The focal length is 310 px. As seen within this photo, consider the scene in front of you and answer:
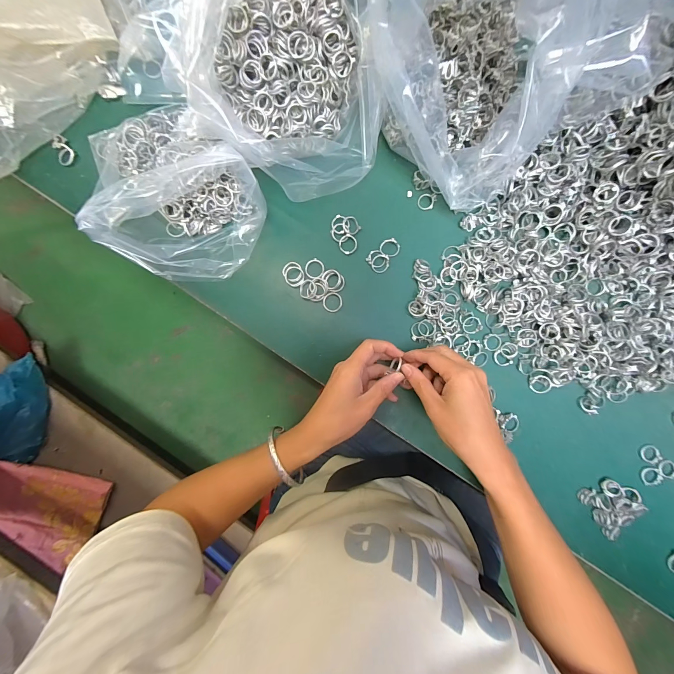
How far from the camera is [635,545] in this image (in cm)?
35.4

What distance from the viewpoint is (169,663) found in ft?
0.523

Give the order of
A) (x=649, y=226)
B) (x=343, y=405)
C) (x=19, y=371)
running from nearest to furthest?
1. (x=343, y=405)
2. (x=649, y=226)
3. (x=19, y=371)

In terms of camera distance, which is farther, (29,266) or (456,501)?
(29,266)

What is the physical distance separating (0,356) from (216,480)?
1.021 metres

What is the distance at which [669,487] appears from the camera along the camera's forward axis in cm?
35.7

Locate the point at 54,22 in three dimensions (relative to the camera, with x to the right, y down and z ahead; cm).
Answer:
(-28.4, -31.6, 30.7)

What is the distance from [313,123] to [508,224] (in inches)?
9.78

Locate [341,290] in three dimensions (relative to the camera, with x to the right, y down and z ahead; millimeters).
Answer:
(5, -54, 356)

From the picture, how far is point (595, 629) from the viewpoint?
0.832 ft

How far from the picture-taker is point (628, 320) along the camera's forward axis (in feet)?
1.122

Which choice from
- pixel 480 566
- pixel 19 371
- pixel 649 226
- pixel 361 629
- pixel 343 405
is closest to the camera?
pixel 361 629

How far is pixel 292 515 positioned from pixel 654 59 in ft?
1.920

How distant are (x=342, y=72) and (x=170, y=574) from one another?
475 mm

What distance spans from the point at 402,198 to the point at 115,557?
1.370 ft

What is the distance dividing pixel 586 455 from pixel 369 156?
16.52 inches

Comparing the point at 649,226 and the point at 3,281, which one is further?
the point at 3,281

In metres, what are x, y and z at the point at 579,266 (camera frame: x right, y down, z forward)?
(0.272, -0.079, 0.343)

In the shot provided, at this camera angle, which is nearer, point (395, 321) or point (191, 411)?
point (395, 321)

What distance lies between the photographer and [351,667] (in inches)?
6.46

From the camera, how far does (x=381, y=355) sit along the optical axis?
13.18 inches

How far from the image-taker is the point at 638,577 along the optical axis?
0.357m

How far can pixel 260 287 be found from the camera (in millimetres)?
355
